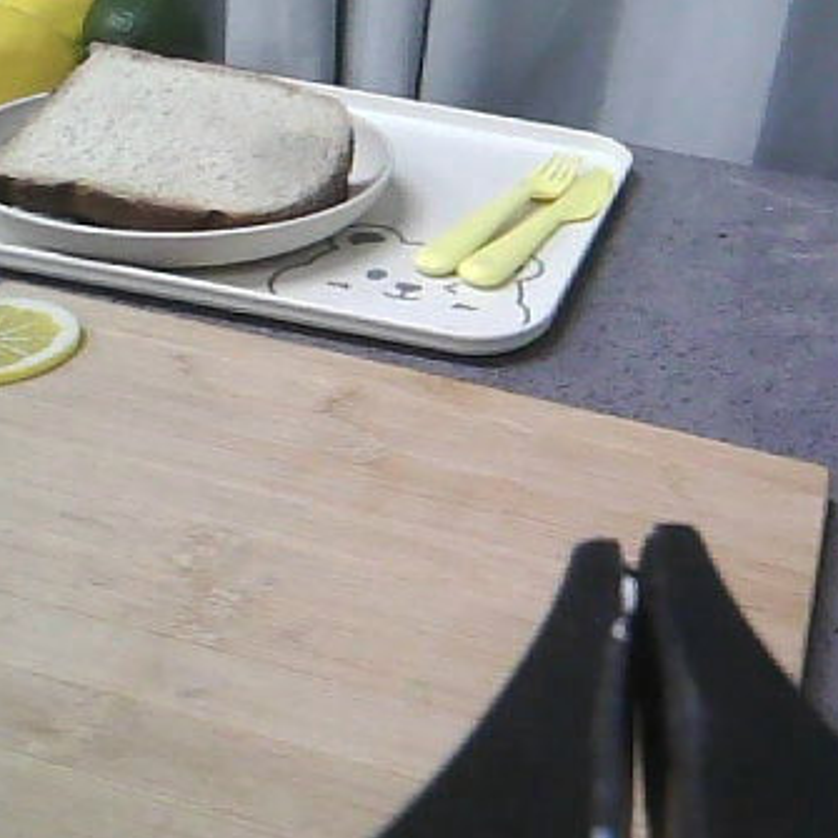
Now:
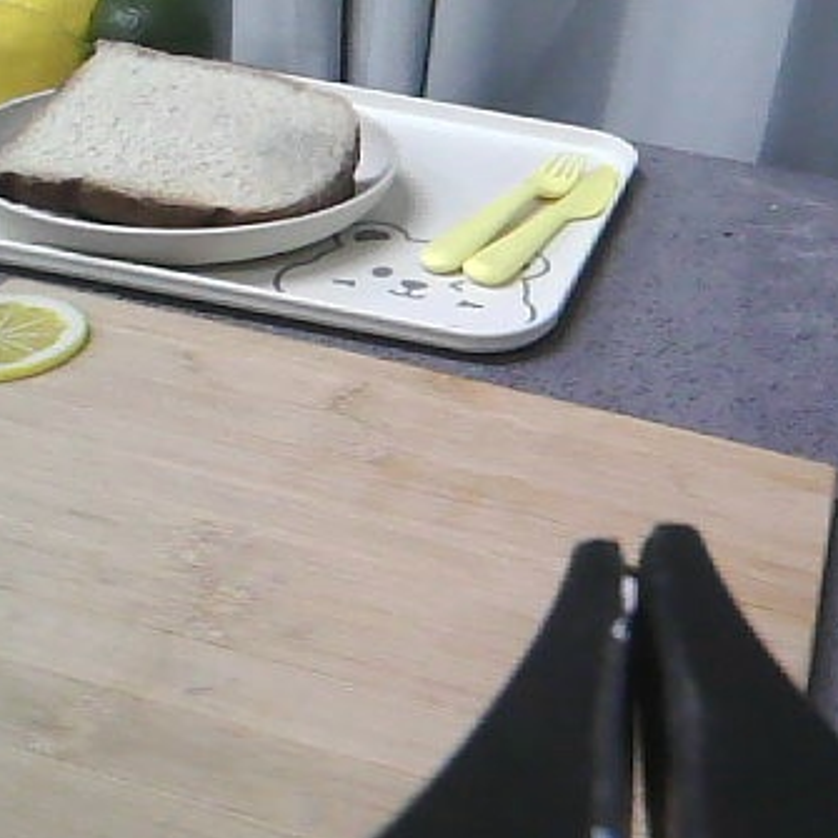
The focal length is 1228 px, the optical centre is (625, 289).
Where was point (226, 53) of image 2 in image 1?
[220, 56]
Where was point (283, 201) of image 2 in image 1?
[277, 203]
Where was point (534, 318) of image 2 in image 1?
[527, 321]
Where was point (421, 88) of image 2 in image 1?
[416, 90]
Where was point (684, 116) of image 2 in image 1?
[678, 117]
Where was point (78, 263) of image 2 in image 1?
[73, 267]
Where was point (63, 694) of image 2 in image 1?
[56, 697]
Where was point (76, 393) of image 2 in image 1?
[69, 396]
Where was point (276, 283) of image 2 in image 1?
[270, 286]
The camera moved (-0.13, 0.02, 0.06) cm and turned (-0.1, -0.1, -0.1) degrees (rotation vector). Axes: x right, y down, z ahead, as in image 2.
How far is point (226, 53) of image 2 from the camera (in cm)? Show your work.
In image 1: (220, 56)
Lens distortion: small
With the camera's turn undone = (220, 56) rotated by (0.1, 0.1, 0.1) degrees = (223, 53)
Parallax in x = 223 − 226 = -3 px, too small to triangulate
Estimated depth ≈ 84.0 cm
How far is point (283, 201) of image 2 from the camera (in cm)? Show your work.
In image 1: (277, 203)
Lens distortion: small
With the camera's turn undone = (277, 203) rotated by (0.1, 0.1, 0.1) degrees = (279, 200)
Parallax in x = 279 − 283 = -4 px, too small to triangulate
Estimated depth ≈ 52.5 cm
